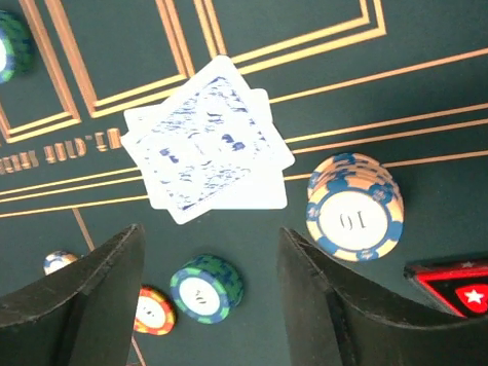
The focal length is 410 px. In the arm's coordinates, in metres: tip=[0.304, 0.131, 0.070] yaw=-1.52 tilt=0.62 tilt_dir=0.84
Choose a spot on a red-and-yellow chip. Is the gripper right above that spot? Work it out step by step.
Red-and-yellow chip: at (154, 314)
Where the gripper would land: (274, 167)
Offset right in the image ~ -0.079 m
Offset up in the image ~ -0.126 m
Image right, in the arm's axes = (cos(yaw), sin(yaw)) = (cos(-1.52), sin(-1.52)) = (0.051, -0.999)
Image up, in the arm's axes = (-sin(yaw), cos(yaw)) = (0.999, 0.051)
Move = offset right * image right + offset up * image up = -0.079 * (0.051, -0.999) + (-0.126) * (0.999, 0.051) = (-0.130, 0.072) m
Goal = tip + move = (0.304, 0.131) + (-0.130, 0.072) = (0.174, 0.203) m
Length of the move = sqrt((-0.130)**2 + 0.072**2) = 0.149 m
Lined up (within 0.02 m)? 0.149 >= 0.02, so no
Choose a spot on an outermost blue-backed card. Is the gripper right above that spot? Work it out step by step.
Outermost blue-backed card: at (202, 144)
Where the gripper would land: (274, 167)
Offset right in the image ~ -0.042 m
Offset up in the image ~ 0.006 m
Image right, in the arm's axes = (cos(yaw), sin(yaw)) = (cos(-1.52), sin(-1.52)) = (0.051, -0.999)
Image up, in the arm's axes = (-sin(yaw), cos(yaw)) = (0.999, 0.051)
Move = offset right * image right + offset up * image up = -0.042 * (0.051, -0.999) + 0.006 * (0.999, 0.051) = (0.004, 0.042) m
Goal = tip + move = (0.304, 0.131) + (0.004, 0.042) = (0.308, 0.173) m
Length of the move = sqrt(0.004**2 + 0.042**2) = 0.042 m
Lined up (within 0.02 m)? 0.042 >= 0.02, so no
